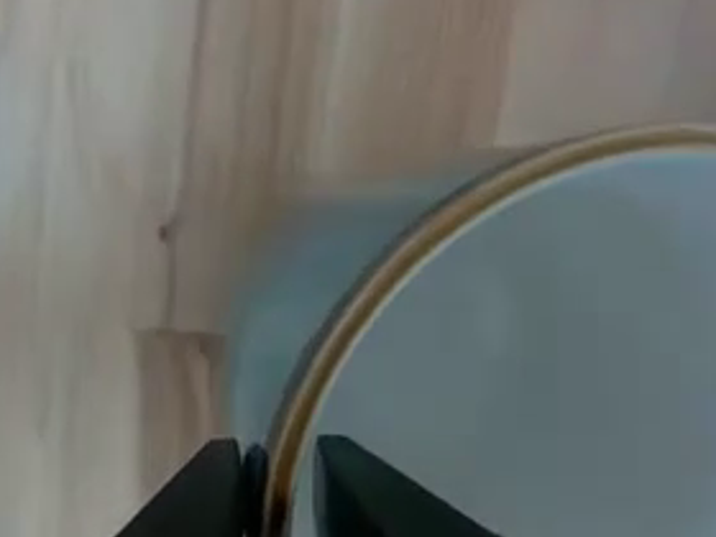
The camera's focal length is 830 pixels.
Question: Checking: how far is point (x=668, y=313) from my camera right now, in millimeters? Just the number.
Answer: 145

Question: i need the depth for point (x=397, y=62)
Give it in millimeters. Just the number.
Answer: 211

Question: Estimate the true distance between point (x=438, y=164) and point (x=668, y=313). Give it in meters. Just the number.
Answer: 0.084

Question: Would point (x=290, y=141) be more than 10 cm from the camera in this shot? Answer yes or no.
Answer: Yes.

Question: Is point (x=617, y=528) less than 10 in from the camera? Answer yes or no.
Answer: Yes.

